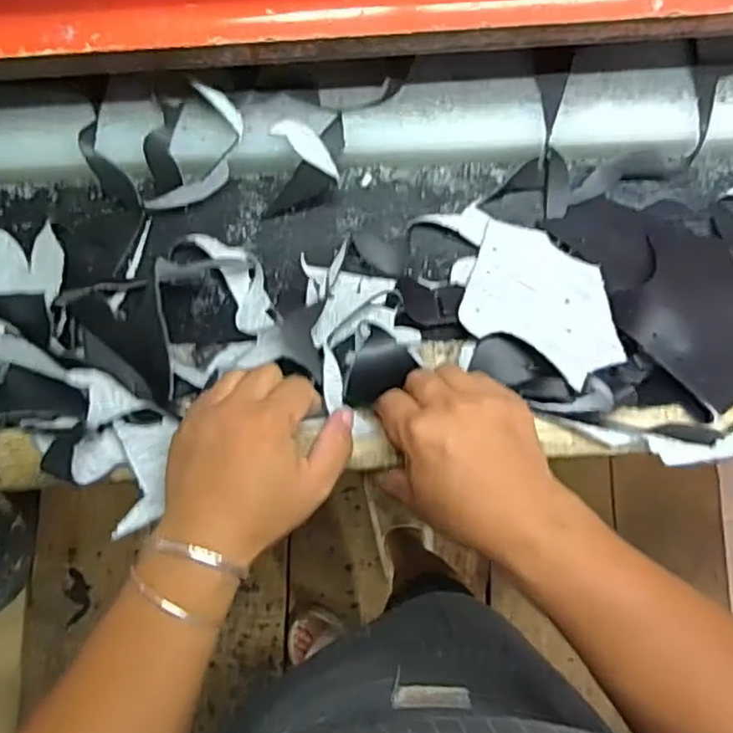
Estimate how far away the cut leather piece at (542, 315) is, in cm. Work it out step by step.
Endpoints: (471, 273), (626, 358)
Real size ≈ 12.6 cm
Apparent size = √((626 − 471)² + (358 − 273)²) = 177 px
Focal length ≈ 660 px
Depth = focal length × real size ÷ apparent size = 660 × 12.6 ÷ 177 = 47.0 cm
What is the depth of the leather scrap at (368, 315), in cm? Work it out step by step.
Endpoints: (345, 242), (379, 397)
Real size ≈ 10.9 cm
Apparent size = √((379 − 345)² + (397 − 242)²) = 159 px
Depth = focal length × real size ÷ apparent size = 660 × 10.9 ÷ 159 = 45.2 cm
